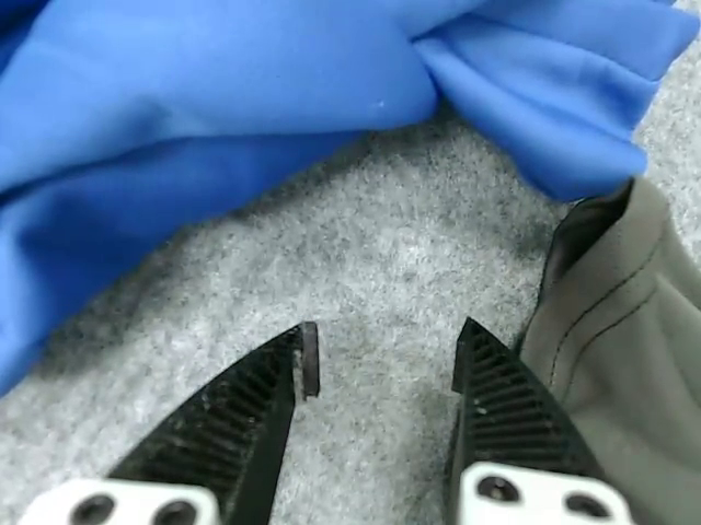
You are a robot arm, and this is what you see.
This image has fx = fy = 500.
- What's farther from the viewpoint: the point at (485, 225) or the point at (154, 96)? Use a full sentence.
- Comparing how far the point at (485, 225) and the point at (154, 96) are from the camera, the farther is the point at (485, 225).
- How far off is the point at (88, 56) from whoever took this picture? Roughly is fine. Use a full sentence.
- The point at (88, 56) lies at roughly 8 centimeters from the camera.
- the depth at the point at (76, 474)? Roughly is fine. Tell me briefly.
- The point at (76, 474) sits 14 centimeters from the camera.
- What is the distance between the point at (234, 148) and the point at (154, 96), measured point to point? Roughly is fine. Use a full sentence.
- A string stretched from the point at (234, 148) to the point at (154, 96) would measure 2 centimeters.
